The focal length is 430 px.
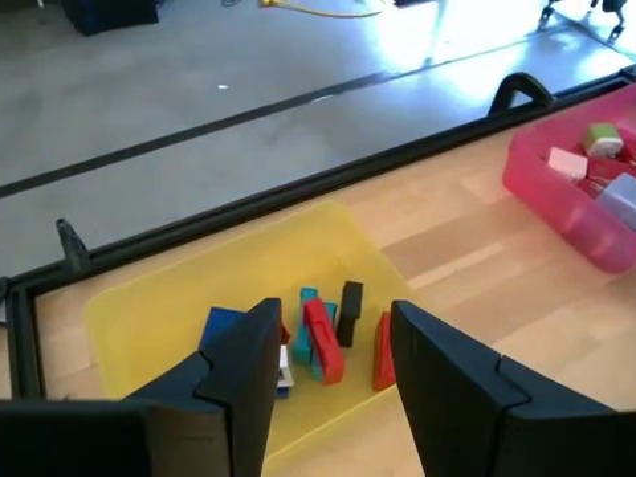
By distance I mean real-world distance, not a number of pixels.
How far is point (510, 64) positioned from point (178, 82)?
1755mm

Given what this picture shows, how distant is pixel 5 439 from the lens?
0.112 ft

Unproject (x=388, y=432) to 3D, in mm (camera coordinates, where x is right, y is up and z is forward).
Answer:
(59, -164, 363)

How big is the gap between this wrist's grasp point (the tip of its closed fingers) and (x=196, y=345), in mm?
326

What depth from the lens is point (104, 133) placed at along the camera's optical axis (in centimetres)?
187.2

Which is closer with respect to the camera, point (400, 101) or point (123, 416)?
point (123, 416)

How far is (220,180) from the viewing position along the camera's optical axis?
5.653 feet

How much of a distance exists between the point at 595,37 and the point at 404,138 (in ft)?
4.985

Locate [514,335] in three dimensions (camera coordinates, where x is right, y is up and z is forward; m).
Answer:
(0.190, -0.095, 0.425)

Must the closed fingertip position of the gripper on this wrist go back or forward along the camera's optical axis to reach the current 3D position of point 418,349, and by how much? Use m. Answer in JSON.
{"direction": "back", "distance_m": 0.023}

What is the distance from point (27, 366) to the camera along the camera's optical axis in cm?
36.2

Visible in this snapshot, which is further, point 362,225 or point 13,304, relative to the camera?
point 362,225

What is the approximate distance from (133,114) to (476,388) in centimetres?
217.7

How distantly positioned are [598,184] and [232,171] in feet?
4.698

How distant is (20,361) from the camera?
14.34 inches

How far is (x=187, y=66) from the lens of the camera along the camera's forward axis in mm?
2214

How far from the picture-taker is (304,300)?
396mm

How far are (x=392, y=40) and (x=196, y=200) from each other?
1.543m

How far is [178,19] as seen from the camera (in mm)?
2526

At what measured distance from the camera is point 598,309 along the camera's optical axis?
1.466ft

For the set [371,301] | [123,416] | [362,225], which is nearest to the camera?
[123,416]

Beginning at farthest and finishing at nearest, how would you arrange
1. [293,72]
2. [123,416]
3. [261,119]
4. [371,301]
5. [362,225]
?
[293,72], [261,119], [362,225], [371,301], [123,416]

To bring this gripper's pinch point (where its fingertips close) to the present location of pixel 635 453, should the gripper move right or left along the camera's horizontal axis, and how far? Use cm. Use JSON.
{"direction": "right", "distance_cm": 2.4}

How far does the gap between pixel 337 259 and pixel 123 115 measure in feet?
6.044

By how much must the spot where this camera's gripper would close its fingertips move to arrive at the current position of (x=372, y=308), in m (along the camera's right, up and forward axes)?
(0.051, -0.050, 0.326)

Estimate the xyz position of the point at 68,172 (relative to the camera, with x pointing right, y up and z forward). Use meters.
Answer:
(-1.037, 0.272, 1.716)

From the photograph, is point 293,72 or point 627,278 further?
point 293,72
